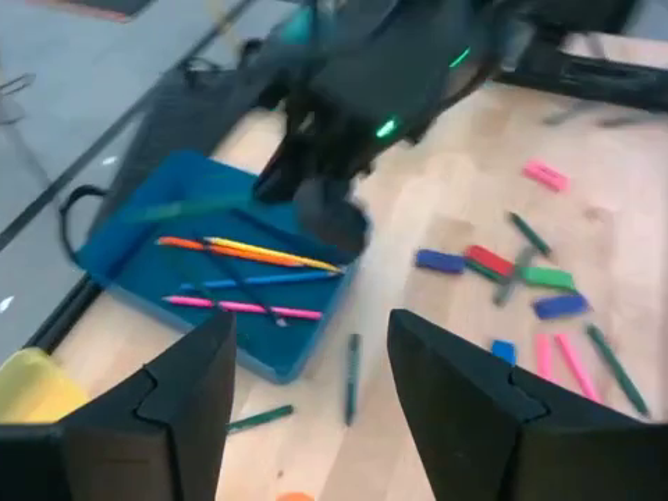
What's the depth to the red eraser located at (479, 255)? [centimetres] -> Approximately 48.8cm
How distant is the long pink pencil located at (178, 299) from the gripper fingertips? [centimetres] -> Approximately 38.9cm
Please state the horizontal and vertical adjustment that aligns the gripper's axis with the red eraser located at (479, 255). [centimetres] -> 21.2cm to the right / 11.2cm down
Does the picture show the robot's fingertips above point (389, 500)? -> Yes
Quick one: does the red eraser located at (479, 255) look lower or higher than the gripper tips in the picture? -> Higher
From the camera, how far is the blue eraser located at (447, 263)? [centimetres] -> Approximately 48.5cm
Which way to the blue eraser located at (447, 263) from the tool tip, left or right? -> Right
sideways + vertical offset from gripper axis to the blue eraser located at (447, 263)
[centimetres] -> 17.6cm to the right / 11.9cm down
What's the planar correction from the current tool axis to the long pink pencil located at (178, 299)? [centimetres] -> 11.2cm to the left / 15.4cm down
